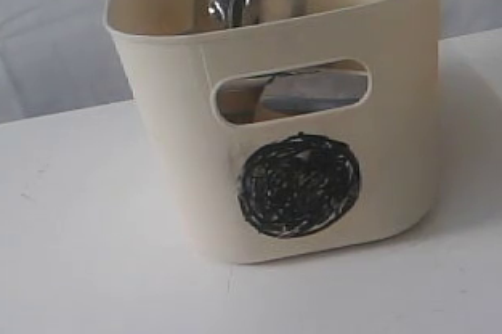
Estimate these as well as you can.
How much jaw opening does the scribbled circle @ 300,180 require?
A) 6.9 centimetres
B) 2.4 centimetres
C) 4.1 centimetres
A)
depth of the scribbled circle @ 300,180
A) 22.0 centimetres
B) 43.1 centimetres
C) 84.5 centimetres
B)
